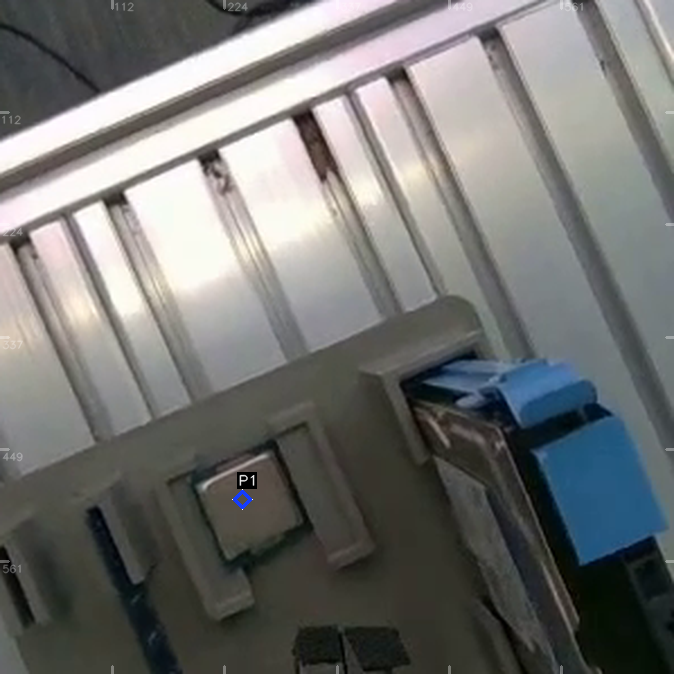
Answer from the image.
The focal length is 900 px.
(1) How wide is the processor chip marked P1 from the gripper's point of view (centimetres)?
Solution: 3.2 cm.
